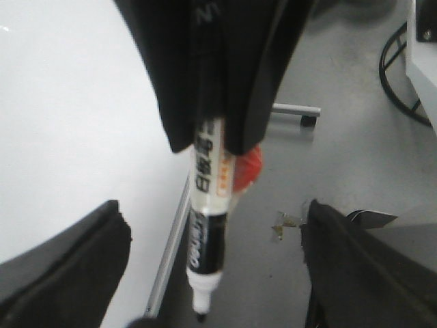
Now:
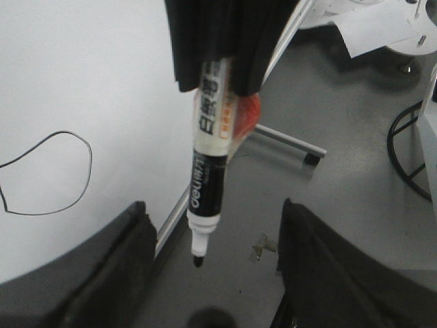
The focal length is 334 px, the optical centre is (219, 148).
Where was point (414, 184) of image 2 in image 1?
[418, 116]
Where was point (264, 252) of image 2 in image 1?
[285, 230]
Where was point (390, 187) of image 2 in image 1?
[396, 126]
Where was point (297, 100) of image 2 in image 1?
hidden
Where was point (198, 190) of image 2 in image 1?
moved
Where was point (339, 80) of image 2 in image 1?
[314, 28]
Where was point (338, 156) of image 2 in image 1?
[334, 109]
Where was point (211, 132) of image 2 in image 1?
moved
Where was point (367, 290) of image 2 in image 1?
on the gripper
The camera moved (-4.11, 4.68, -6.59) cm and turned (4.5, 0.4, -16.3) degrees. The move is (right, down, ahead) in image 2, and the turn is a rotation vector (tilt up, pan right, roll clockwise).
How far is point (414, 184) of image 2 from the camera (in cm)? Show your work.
In image 1: (418, 116)
Lens distortion: small
Corrected for the turn = (418, 116) rotated by (-4.5, -0.4, 16.3) degrees = (413, 199)
Disparity in y = 199 - 184 = 15 px
Pixels from centre = 199 - 148 = 51 px
Depth = (focal length * move down - pixels from centre * move ahead) / disparity = (334 * 4.68 - 51 * (-6.59)) / 15 = (1563.12 - (-336.09)) / 15 = 1899.21 / 15 = 126.6 cm
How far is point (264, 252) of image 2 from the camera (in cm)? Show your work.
In image 1: (285, 230)
Lens distortion: small
Corrected for the turn = (285, 230) rotated by (-4.5, -0.4, 16.3) degrees = (254, 273)
Disparity in y = 273 - 252 = 21 px
Pixels from centre = 273 - 148 = 125 px
Depth = (focal length * move down - pixels from centre * move ahead) / disparity = (334 * 4.68 - 125 * (-6.59)) / 21 = (1563.12 - (-823.75)) / 21 = 2386.87 / 21 = 113.7 cm
